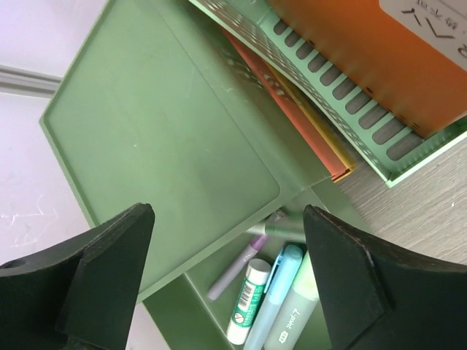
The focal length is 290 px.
1. sideways move needed to align with the translucent purple plastic marker?
From here, 2.3 cm right.
2. Does the TCP fall short of the translucent purple plastic marker after 1.2 cm along its heading? Answer yes or no.
yes
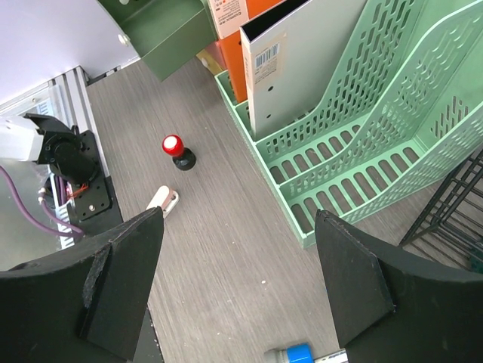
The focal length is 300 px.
3. sideways move needed to align with the orange book at pixel (230, 14)?
From here, 1.3 cm left.
4. Does the TCP fall short of the orange book at pixel (230, 14) after 40 cm along its heading? Answer yes or no.
no
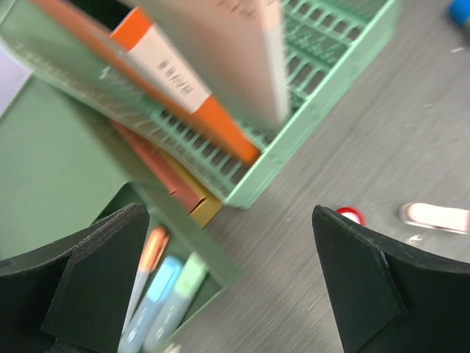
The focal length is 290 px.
5. sideways move needed to align with the orange book at pixel (209, 119)?
From here, 1.8 cm left.
6. Does the TCP fall short of the green tray at pixel (335, 37) after 10 cm along its heading? Answer yes or no.
yes
